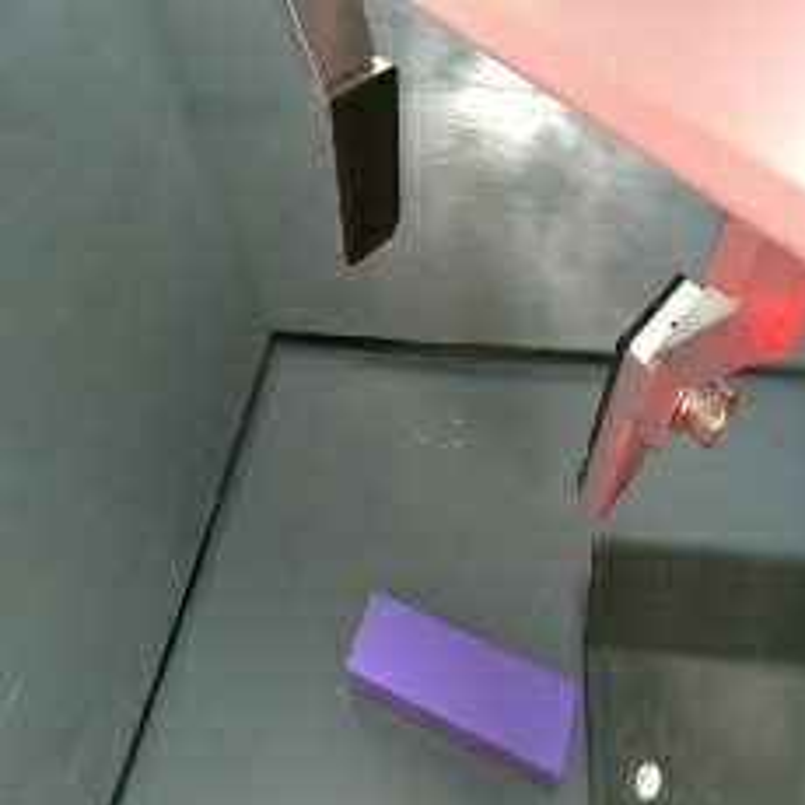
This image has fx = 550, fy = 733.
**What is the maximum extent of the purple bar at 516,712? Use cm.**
9.9

